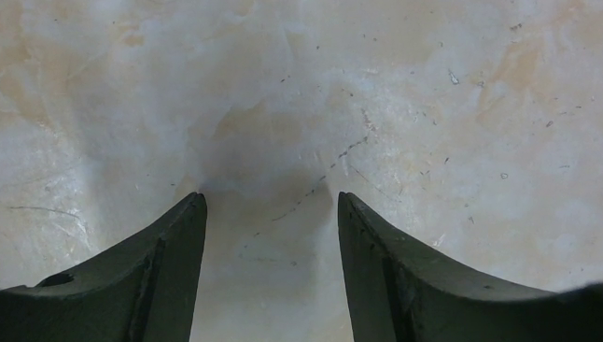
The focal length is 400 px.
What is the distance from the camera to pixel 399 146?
0.537ft

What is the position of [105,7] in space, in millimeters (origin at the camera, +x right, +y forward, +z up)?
(-70, 136, 58)

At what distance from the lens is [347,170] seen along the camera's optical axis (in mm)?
161

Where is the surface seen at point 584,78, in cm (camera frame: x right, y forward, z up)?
(11.8, 17.4, 3.9)

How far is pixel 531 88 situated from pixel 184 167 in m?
0.144

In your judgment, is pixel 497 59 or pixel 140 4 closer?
pixel 140 4

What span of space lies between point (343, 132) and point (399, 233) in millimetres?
60

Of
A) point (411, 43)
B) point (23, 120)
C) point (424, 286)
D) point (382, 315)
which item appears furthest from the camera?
point (411, 43)

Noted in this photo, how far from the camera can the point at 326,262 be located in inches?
6.50

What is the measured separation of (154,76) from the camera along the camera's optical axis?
0.142m

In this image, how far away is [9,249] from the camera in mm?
142

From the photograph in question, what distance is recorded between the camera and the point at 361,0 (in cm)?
15.2

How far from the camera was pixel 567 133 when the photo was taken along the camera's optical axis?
17.7 cm

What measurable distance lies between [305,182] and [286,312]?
0.175ft

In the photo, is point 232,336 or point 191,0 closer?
point 191,0

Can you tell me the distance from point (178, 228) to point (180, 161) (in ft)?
0.158

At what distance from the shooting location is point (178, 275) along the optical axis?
106mm

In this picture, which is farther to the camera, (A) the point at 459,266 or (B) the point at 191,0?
(B) the point at 191,0

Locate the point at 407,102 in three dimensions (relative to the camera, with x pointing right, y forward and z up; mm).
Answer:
(41, 162, 27)

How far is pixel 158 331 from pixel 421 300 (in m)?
0.057

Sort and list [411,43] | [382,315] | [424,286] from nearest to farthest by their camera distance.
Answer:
[424,286], [382,315], [411,43]

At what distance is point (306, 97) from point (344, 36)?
0.090 feet

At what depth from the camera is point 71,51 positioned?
0.445 ft
